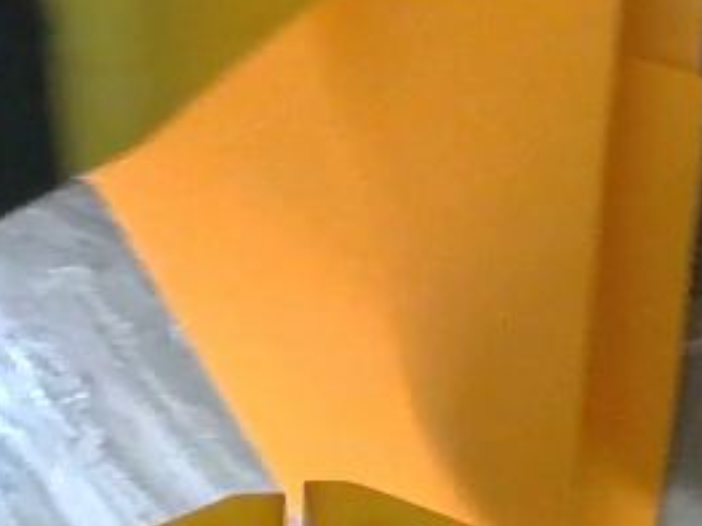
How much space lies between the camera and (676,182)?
0.289ft

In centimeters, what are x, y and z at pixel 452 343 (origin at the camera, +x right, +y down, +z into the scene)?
(1.0, 0.8, 10.8)

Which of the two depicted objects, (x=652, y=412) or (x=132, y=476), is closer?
(x=652, y=412)

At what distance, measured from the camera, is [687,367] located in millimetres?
95

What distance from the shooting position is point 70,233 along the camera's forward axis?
5.59 inches

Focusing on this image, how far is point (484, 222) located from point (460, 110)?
0.036ft

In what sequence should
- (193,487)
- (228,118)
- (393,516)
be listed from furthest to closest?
(193,487)
(228,118)
(393,516)

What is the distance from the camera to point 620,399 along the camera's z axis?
0.100 meters

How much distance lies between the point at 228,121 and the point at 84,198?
3.3cm

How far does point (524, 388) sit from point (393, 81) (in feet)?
0.107

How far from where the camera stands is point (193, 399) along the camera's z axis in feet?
0.459

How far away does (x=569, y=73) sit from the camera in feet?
0.292

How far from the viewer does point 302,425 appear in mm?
128

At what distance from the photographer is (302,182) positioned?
11.2 centimetres

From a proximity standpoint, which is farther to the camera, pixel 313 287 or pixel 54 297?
pixel 54 297

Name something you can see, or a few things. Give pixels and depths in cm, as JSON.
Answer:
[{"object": "paper", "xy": [471, 169], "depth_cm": 9.9}]

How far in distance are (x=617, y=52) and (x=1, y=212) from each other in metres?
0.052

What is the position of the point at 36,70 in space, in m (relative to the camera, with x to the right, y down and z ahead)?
(-0.018, -0.011, 0.059)
